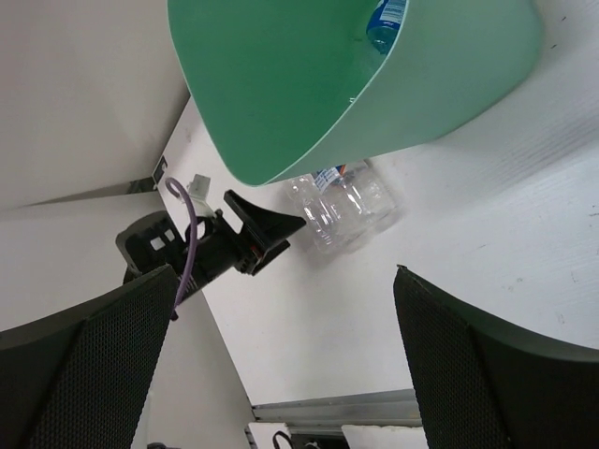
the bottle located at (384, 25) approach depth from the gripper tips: 35.1 cm
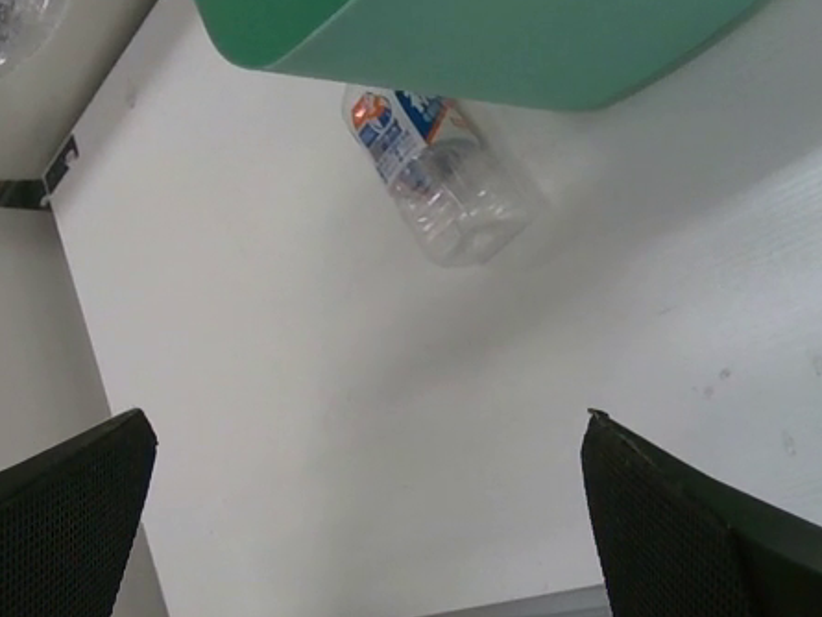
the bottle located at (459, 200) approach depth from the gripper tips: 32.5 cm
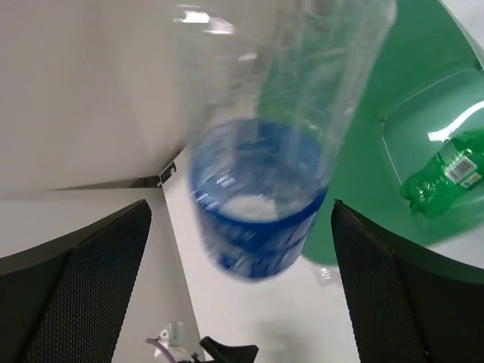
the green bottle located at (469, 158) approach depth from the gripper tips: 16.8 cm
